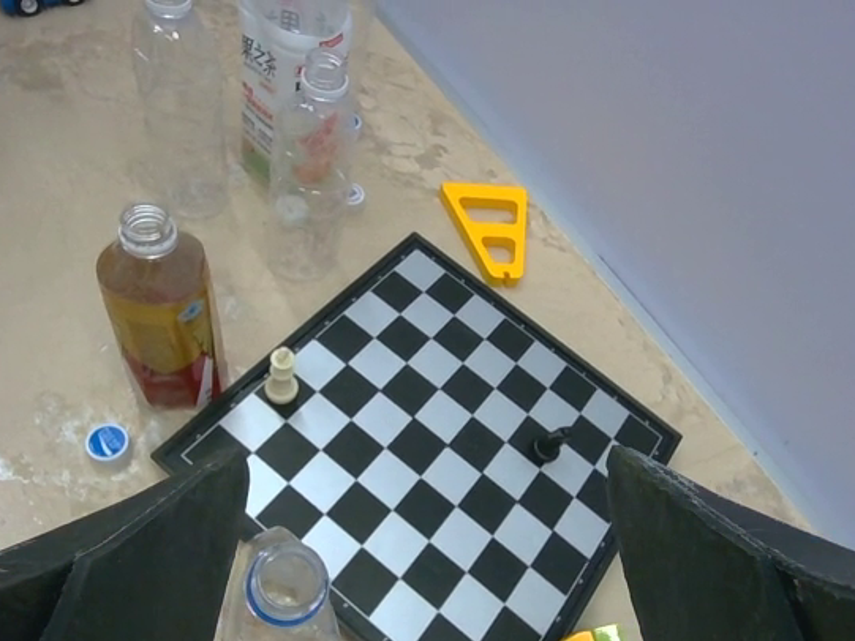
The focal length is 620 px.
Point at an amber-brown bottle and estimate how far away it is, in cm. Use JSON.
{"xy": [154, 277], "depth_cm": 35.9}
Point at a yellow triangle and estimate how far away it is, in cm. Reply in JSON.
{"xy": [484, 236], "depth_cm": 62.9}
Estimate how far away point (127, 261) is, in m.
0.355
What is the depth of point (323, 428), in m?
0.483
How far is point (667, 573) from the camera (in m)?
0.112
